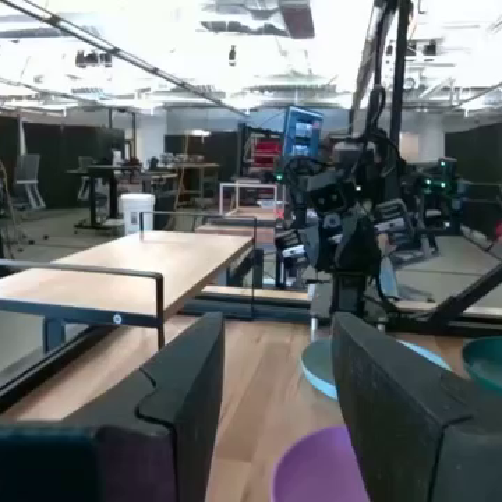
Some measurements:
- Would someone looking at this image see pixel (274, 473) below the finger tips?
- Yes.
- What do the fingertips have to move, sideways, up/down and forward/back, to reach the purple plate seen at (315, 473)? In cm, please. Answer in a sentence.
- My fingers reach the purple plate seen at (315, 473) once I move 5.2cm right, 25.2cm down and 20.2cm forward.
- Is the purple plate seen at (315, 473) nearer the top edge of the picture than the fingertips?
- No.
